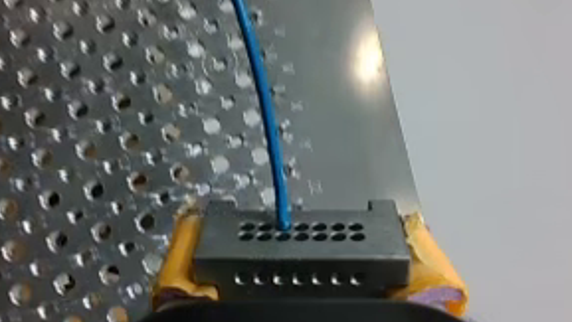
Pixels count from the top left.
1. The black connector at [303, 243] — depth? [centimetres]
11.3 cm
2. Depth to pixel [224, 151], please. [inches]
11.3 in
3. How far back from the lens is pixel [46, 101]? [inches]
11.2 in
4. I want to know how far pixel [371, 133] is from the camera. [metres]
0.296 m
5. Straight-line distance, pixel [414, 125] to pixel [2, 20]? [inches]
8.3 in
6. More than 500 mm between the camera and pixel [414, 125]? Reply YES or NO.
NO
